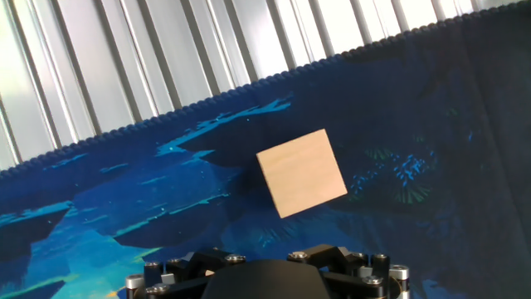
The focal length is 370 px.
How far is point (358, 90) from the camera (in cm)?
37.9
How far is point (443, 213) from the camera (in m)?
0.385
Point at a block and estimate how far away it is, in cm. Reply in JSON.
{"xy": [299, 166], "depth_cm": 31.6}
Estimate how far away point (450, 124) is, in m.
0.385
